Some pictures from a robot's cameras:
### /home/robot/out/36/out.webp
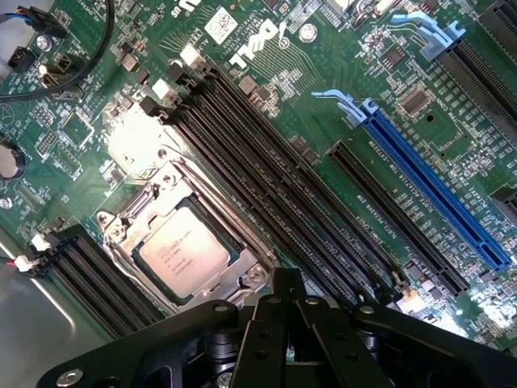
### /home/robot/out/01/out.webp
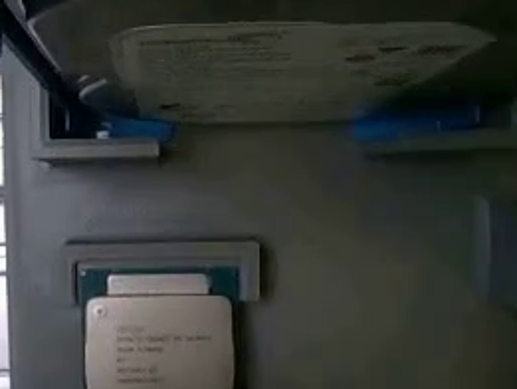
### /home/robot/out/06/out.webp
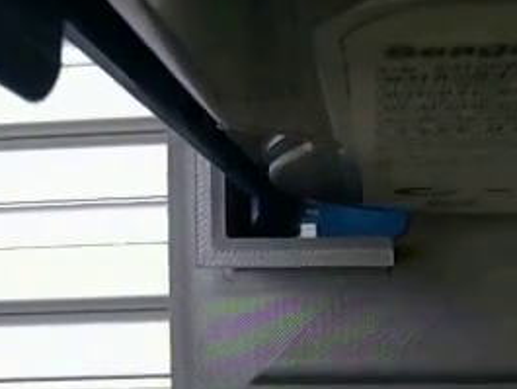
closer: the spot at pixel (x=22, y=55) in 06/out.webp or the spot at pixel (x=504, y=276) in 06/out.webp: The spot at pixel (x=22, y=55) in 06/out.webp.
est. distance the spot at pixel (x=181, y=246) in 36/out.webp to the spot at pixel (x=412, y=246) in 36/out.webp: 0.115m.
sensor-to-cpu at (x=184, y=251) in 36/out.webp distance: 0.172m.
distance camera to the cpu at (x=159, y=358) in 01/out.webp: 0.217m.
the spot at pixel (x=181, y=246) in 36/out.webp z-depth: 0.172m.
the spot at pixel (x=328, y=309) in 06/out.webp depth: 0.161m.
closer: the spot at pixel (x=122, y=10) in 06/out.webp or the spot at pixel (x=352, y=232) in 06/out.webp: The spot at pixel (x=122, y=10) in 06/out.webp.
